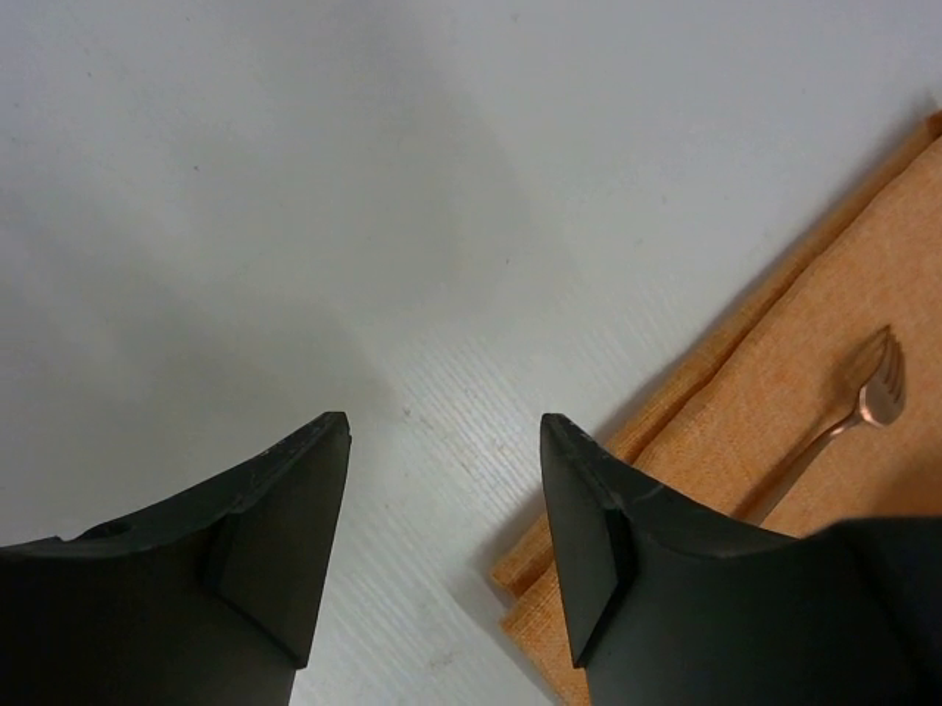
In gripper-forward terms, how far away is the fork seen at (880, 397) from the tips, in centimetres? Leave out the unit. 7.7
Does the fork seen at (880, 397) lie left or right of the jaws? right
